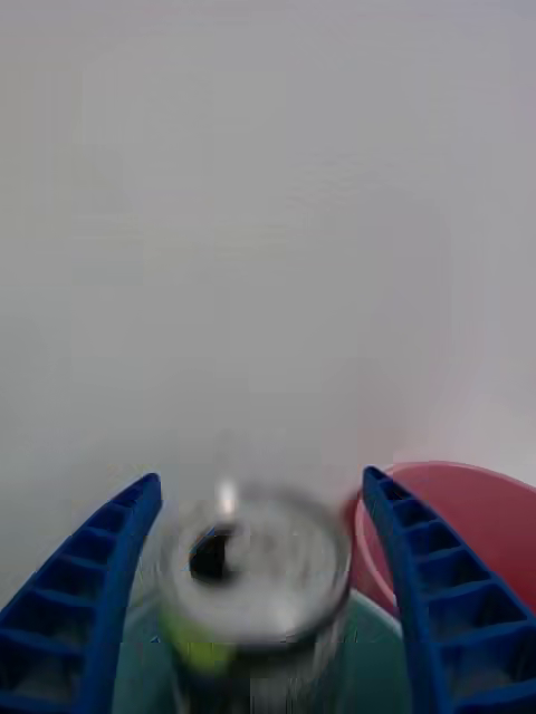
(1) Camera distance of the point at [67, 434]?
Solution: 165 millimeters
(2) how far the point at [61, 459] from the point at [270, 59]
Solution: 169 millimeters
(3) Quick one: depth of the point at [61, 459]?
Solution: 168 millimeters
